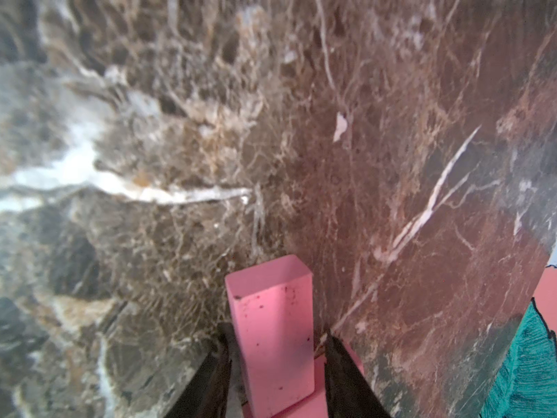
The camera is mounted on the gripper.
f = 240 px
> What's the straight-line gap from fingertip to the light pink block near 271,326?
Something like 2.8 centimetres.
